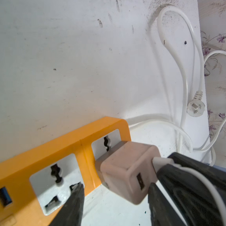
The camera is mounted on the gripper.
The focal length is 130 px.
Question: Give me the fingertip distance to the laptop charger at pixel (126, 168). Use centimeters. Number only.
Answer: 1.6

